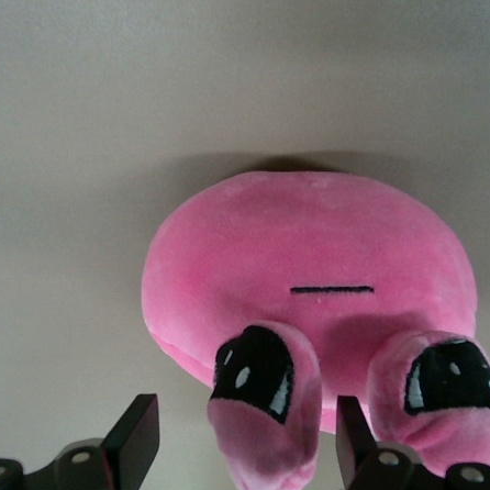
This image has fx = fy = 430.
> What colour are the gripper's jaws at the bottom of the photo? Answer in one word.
Black
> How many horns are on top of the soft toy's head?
The soft toy has no horns; the top of its head is smooth and rounded.
> Estimate the distance from the fingertips to the pink toy near (308, 276). (Unit: cm) Digits only.
6.7
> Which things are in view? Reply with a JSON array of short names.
["pink plush toy", "black gripper jaws", "plain pale surface"]
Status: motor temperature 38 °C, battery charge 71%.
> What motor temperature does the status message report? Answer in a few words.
38 °C
